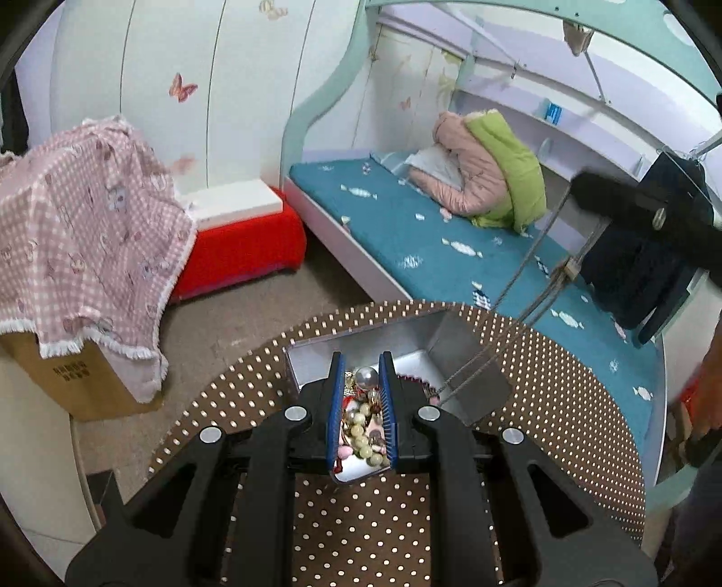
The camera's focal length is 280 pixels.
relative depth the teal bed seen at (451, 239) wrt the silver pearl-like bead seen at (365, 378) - 81.3 cm
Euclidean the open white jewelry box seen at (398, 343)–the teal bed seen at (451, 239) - 89.9 cm
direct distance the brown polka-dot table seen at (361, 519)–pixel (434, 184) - 133.8 cm
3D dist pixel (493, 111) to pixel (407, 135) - 62.7 cm
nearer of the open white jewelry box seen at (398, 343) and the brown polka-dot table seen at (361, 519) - the brown polka-dot table
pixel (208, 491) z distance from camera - 4.5 cm
